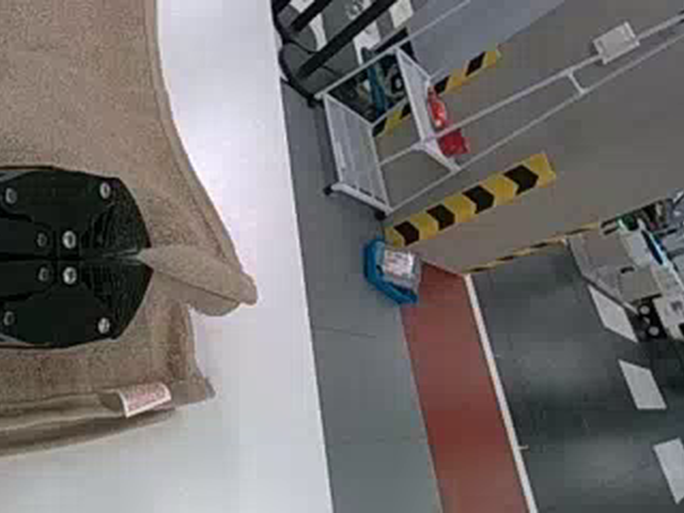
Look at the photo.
- the label @ (144,400) or the spot at (601,291) nearer camera: The label @ (144,400).
- the spot at (479,398) or the spot at (148,366) nearer camera: The spot at (148,366).
- the spot at (289,325) or the spot at (221,488) nearer camera: The spot at (221,488).
- the spot at (503,296) or the spot at (633,443) nearer camera: The spot at (503,296).
- the spot at (503,296) → the label @ (144,400) length: 3.4 metres.
